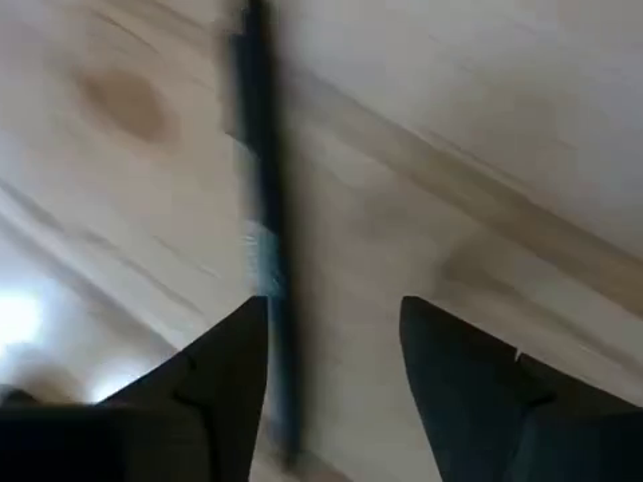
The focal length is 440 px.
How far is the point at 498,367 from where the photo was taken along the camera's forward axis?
0.230 ft

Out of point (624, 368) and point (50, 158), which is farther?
point (50, 158)

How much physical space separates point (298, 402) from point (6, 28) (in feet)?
0.52

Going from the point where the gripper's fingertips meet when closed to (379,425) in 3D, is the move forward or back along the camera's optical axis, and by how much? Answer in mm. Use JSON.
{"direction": "forward", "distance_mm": 19}

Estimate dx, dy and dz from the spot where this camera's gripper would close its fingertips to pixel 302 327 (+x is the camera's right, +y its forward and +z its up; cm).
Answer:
(-1.1, 2.0, -0.6)

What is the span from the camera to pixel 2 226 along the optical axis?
162 mm

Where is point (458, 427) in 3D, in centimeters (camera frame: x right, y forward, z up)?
(2.4, 7.7, -3.3)

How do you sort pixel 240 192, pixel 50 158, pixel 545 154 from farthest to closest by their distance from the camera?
pixel 50 158, pixel 240 192, pixel 545 154

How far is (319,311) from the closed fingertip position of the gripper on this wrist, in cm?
1.8

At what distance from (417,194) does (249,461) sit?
72 mm

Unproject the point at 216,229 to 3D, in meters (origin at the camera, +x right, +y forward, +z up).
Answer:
(-0.032, 0.132, 0.003)

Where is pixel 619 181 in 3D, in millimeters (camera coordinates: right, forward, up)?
(65, 97, 13)

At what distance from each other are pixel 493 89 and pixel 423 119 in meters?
0.02

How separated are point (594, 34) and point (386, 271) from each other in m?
0.07

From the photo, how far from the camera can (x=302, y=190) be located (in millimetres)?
120

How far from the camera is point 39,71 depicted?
0.14 meters

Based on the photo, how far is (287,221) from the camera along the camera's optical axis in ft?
0.41

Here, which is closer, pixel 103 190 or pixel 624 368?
pixel 624 368

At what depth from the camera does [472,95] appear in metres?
0.10

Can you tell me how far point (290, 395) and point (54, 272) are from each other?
101mm

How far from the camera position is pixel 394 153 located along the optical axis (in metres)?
0.11

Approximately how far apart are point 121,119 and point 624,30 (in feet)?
0.43

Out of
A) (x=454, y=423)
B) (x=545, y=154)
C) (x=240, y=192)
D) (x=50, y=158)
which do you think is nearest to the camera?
(x=454, y=423)

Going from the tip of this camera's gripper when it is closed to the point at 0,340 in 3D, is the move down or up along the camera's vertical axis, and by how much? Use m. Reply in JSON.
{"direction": "down", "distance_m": 0.023}

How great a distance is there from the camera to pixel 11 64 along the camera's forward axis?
143 mm

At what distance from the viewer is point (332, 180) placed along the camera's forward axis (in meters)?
0.12

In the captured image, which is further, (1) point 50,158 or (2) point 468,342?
(1) point 50,158
